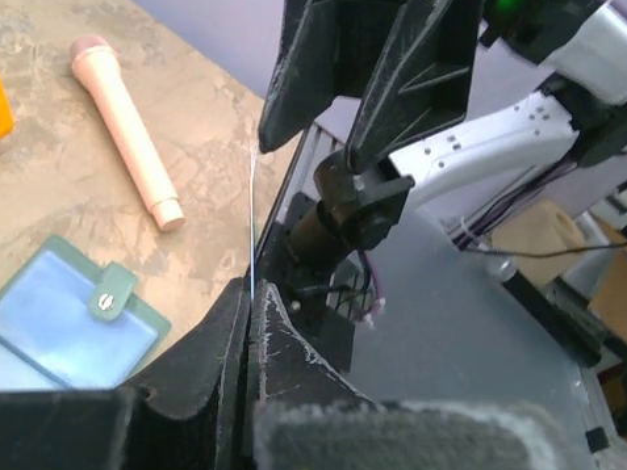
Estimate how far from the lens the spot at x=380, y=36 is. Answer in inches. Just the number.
9.6
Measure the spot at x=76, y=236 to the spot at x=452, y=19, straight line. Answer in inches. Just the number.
13.0
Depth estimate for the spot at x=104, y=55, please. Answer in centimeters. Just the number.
50.0
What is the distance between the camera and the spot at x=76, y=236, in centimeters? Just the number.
40.7
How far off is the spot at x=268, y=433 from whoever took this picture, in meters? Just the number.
0.035
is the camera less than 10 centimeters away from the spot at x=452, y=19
No
